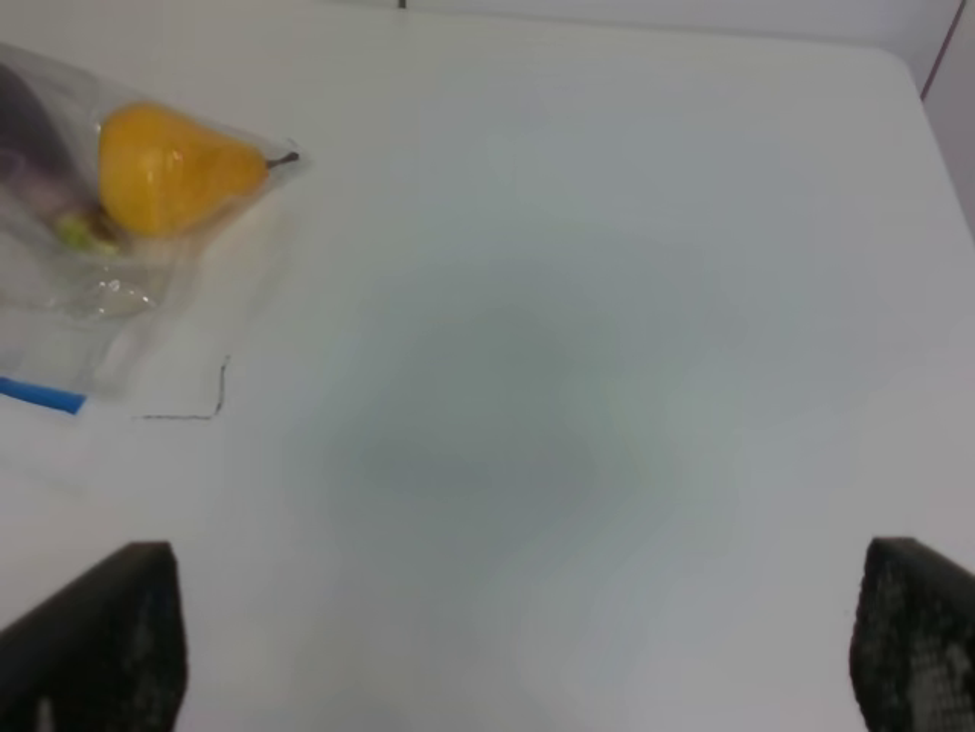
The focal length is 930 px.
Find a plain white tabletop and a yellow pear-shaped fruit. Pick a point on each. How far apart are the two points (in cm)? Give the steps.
Plain white tabletop: at (608, 382), depth ≈ 48.9 cm
Yellow pear-shaped fruit: at (168, 163), depth ≈ 50.6 cm
Difference in the image plane ≈ 26.4 cm
Depth difference = 50.6 − 48.9 = 1.7 cm
Straight-line distance = √(difference in the image plane² + depth difference²) = √(26.4² + 1.7²) = 26.5 cm
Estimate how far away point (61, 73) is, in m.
0.64
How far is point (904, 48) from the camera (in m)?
0.71
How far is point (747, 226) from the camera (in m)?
0.57
